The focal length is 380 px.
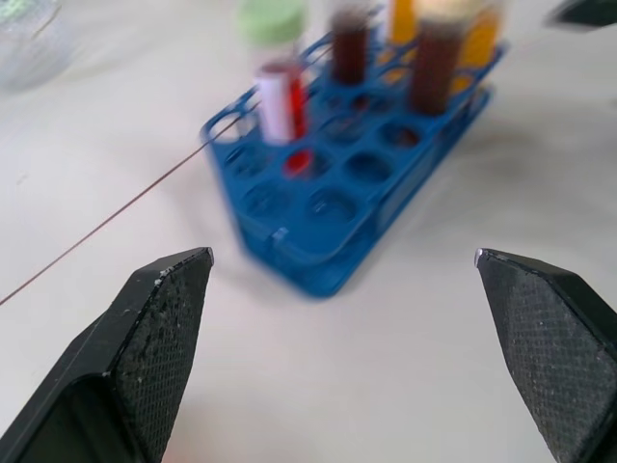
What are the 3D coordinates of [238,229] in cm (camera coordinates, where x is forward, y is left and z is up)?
(22.6, 4.1, 0.2)

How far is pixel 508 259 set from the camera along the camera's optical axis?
8.7cm

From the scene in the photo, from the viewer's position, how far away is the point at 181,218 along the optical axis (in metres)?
0.263

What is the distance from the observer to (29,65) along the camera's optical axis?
0.367 metres

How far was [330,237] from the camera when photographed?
19.6 cm

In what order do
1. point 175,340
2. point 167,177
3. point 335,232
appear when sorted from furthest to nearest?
point 167,177 → point 335,232 → point 175,340

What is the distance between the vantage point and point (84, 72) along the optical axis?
14.90 inches

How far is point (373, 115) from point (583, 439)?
0.218 metres

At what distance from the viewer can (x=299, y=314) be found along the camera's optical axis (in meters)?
0.218

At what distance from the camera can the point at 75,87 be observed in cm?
36.5

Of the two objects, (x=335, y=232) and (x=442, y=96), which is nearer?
(x=335, y=232)

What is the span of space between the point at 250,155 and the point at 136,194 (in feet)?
0.322

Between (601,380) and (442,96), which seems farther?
(442,96)

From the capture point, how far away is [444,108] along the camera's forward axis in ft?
0.797

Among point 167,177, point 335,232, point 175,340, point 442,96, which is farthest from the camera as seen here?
point 167,177

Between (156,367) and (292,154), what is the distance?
18.1 cm

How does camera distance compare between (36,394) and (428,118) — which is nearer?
(36,394)

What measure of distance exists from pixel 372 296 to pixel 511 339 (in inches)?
5.34

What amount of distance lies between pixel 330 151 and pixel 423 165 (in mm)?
63

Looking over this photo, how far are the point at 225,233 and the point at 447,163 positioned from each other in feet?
0.551

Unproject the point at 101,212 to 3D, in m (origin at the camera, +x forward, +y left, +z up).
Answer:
(0.270, 0.146, 0.014)

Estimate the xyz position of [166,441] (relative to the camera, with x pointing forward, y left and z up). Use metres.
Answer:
(0.072, 0.027, -0.039)

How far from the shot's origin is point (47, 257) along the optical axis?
24.9 centimetres
